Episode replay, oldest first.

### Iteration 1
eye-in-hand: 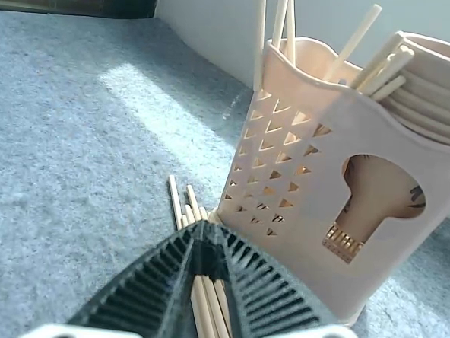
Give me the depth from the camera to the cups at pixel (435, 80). roughly 6.4 in
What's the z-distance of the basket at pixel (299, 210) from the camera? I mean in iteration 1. roughly 9.4 in

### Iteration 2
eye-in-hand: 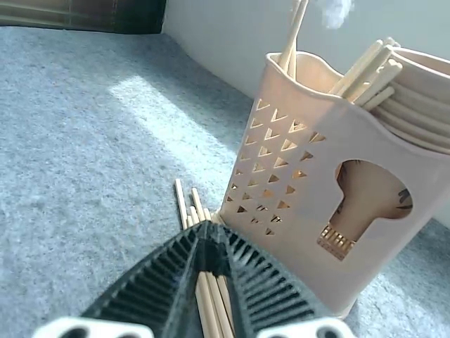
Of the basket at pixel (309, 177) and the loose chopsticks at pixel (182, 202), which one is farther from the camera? the loose chopsticks
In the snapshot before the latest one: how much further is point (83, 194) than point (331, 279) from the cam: roughly 1.8 in
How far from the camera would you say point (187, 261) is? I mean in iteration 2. roughly 4.0 in
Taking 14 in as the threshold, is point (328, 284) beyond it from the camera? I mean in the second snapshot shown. no
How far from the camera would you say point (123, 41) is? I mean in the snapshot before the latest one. roughly 23.4 in
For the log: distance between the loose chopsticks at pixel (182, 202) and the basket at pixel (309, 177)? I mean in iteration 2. roughly 5.3 in
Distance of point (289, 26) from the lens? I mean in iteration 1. roughly 9.0 in
